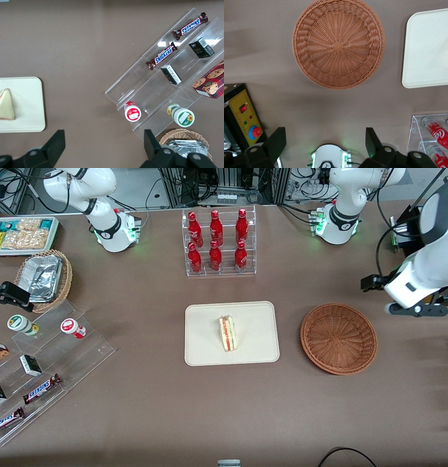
Query: Check whether the distance from the camera to the spot at 411,17 exceeds 33cm.
Result: Yes
Query: Looking at this photo, what's the depth of the yellow control box seen at 245,116?
Result: 53.1cm
Query: the spot at 267,17 further than 20cm from cam
Result: Yes
Query: Say the depth of the basket seen at 339,43.
Result: 46.3cm
Query: depth from camera for the spot at 435,8
Result: 42.4cm
